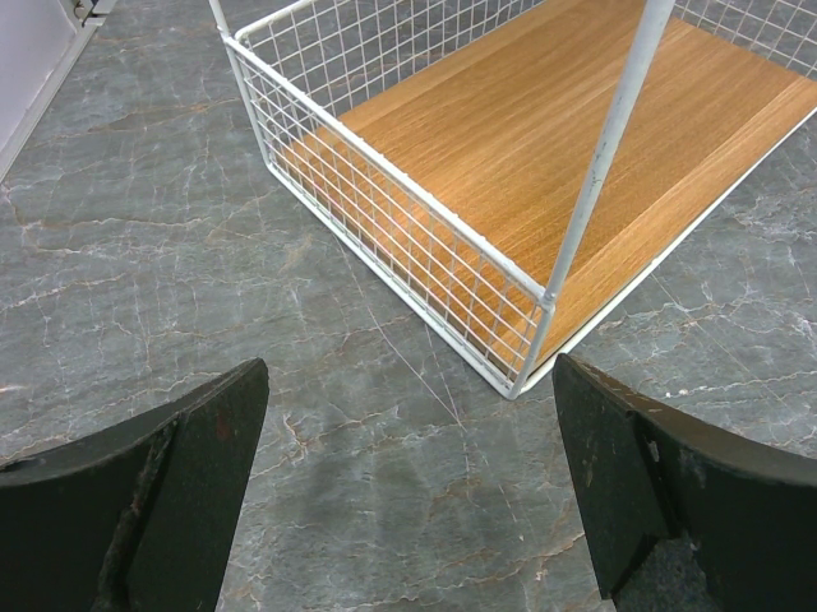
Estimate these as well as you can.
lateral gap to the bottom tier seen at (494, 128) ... 5 cm to the right
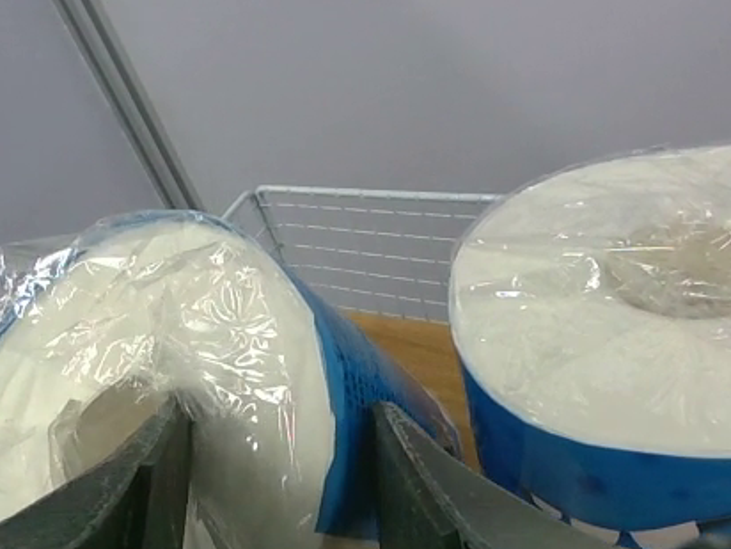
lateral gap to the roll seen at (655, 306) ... 8 cm to the right
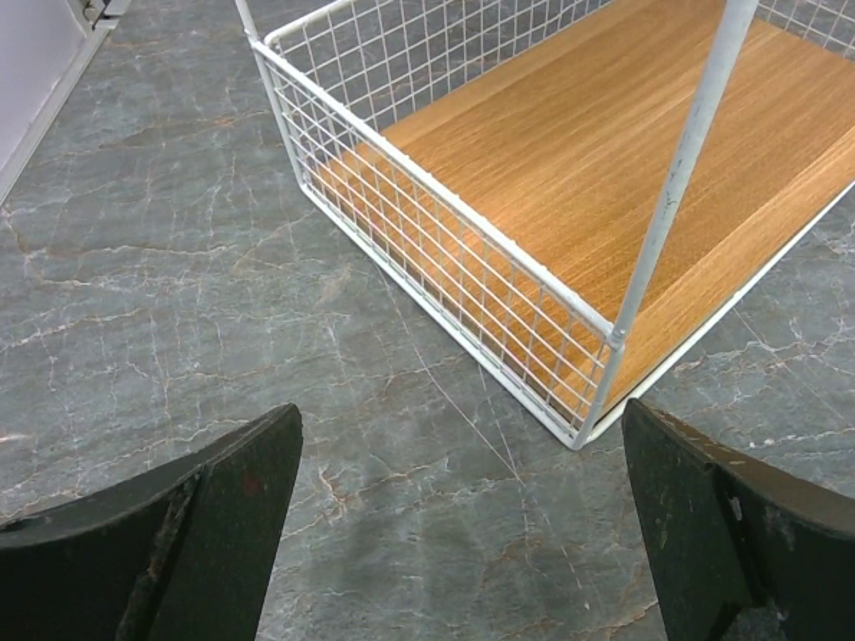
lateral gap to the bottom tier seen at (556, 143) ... 5 cm to the right
